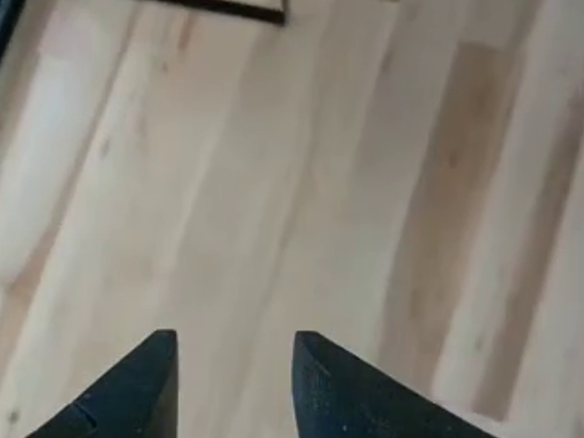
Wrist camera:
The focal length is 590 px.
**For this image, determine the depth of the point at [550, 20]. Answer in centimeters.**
about 42.5 centimeters

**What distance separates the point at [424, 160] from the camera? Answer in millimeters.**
about 405 millimeters

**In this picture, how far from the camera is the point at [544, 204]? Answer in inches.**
about 15.6 inches

